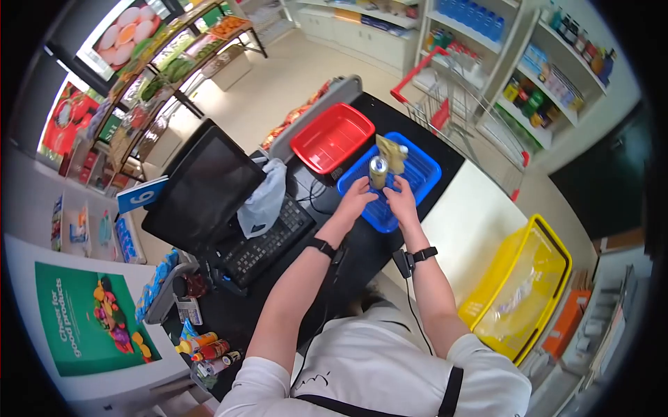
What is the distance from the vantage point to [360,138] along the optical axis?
787 mm

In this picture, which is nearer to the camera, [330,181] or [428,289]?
[428,289]

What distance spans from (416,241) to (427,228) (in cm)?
21.4

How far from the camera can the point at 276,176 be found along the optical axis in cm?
75.0

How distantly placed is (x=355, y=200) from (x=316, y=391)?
39.9 centimetres

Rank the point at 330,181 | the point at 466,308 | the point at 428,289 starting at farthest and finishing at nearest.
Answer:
the point at 330,181 > the point at 466,308 > the point at 428,289

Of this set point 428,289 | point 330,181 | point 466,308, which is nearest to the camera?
point 428,289

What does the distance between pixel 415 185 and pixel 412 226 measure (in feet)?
0.981

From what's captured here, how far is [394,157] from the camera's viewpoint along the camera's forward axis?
2.141ft

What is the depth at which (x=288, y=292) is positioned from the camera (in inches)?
14.91

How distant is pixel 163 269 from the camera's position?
2.036 feet

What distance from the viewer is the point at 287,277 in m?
0.397

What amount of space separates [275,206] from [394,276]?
0.475 meters

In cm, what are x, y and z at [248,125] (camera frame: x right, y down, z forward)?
(-81.1, -78.3, 185.0)

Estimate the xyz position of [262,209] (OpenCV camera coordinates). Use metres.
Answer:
(-0.256, 0.010, 0.758)

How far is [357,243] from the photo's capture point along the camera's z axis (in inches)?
29.50

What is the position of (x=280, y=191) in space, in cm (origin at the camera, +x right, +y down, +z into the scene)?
(-18.4, -5.2, 74.5)

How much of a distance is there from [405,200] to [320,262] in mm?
265

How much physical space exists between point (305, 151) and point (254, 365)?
0.765 m

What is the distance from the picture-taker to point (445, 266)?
62.8cm

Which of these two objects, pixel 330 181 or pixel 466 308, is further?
pixel 330 181

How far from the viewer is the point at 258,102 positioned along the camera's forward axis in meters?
1.779
